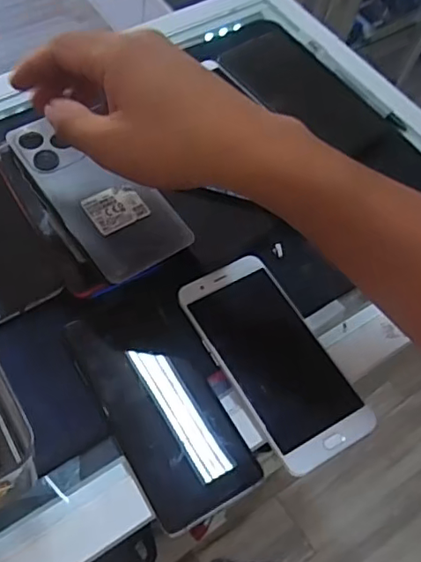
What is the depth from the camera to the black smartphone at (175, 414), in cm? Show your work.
Edge pixels: (79, 319), (188, 529)
Real size across the view: about 15.9 cm
Apparent size = sqrt((188 - 79)^2 + (529 - 319)^2) = 237 px
Focal length: about 560 px
Depth = focal length * real size / apparent size = 560 * 15.9 / 237 = 37.6 cm
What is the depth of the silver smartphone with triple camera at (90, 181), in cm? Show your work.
Edge pixels: (39, 119), (156, 264)
Real size across the view: about 14.0 cm
Apparent size = sqrt((156 - 39)^2 + (264 - 119)^2) = 186 px
Depth = focal length * real size / apparent size = 560 * 14.0 / 186 = 42.2 cm
